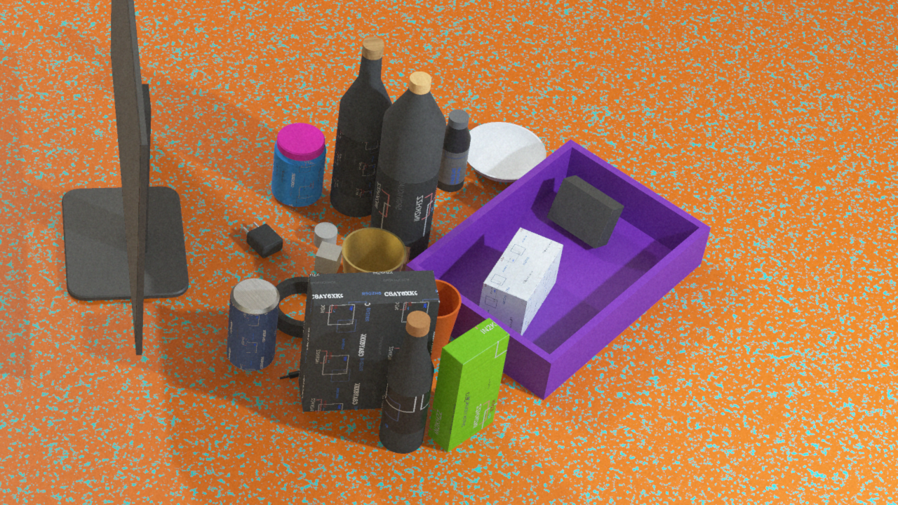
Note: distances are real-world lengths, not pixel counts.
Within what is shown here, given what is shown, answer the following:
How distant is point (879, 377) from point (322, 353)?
0.818 meters

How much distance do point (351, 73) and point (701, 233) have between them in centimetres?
64.1

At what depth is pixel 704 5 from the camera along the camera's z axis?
3821mm

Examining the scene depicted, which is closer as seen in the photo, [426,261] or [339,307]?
[339,307]

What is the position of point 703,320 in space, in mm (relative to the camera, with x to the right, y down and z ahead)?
(366, 98, 3301)

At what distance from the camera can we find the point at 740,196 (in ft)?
11.472

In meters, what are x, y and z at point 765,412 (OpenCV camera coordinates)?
(0.440, 0.222, 3.188)

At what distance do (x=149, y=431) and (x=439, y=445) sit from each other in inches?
15.22

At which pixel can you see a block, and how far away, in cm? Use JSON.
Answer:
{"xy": [327, 258], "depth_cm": 326.0}

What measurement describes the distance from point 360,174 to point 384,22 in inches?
18.33

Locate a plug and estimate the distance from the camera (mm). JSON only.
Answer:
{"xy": [264, 240], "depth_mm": 3282}

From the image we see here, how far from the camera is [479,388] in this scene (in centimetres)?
302.5

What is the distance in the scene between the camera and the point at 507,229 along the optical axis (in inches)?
133.22

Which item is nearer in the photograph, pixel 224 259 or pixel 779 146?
pixel 224 259

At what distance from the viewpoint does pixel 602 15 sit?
377.1cm

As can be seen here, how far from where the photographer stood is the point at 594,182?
3.428m

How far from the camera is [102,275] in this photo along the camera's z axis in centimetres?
321.6

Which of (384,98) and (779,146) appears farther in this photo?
(779,146)

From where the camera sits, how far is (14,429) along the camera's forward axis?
301.6 cm
